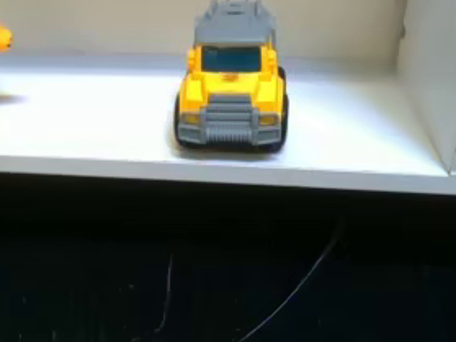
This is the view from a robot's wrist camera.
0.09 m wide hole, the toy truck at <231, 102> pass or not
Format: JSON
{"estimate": true}
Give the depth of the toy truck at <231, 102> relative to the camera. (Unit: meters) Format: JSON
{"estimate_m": 0.274}
